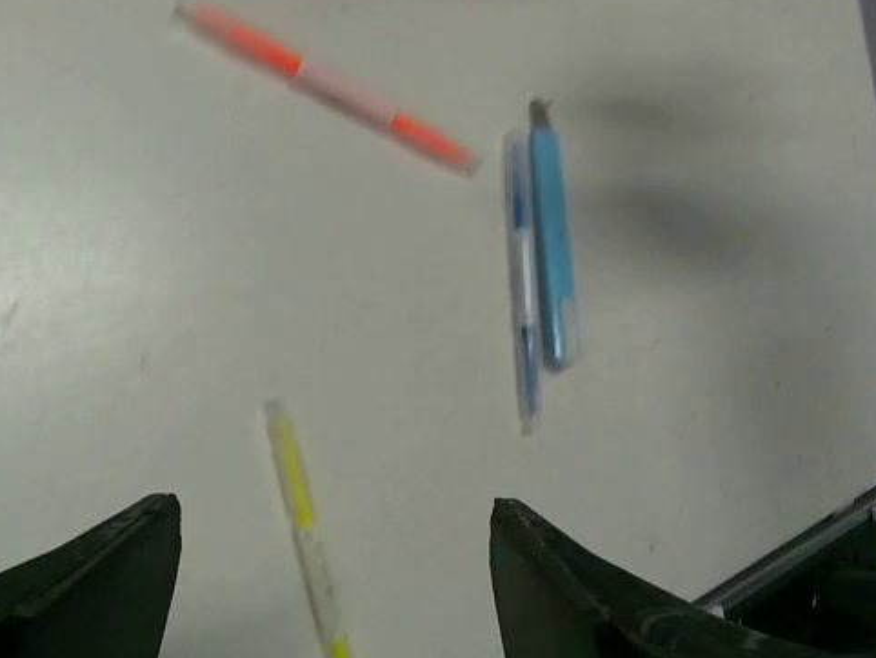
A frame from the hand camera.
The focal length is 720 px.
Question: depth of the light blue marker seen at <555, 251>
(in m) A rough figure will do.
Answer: 0.37 m

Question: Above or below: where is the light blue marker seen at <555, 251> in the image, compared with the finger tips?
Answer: above

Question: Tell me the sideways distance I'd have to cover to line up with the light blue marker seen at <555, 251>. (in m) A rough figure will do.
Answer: 0.11 m right

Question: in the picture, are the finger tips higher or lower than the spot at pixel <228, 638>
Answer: higher

